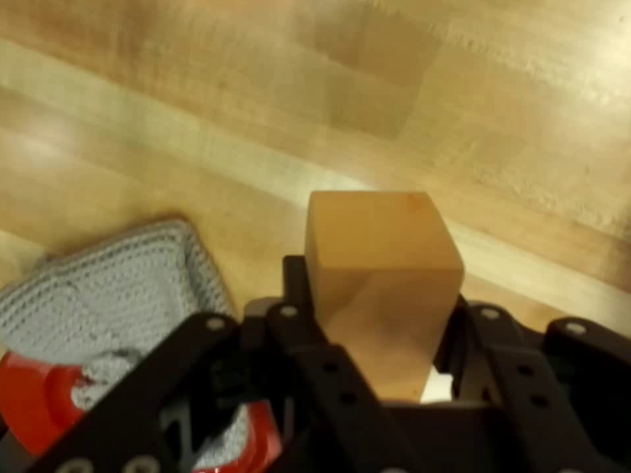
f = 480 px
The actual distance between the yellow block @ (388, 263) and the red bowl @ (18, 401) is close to 0.35 metres.
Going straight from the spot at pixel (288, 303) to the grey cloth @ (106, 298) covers 0.18 metres.
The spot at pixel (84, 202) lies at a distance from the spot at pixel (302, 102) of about 0.14 metres.
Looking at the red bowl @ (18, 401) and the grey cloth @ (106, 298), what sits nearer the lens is the grey cloth.
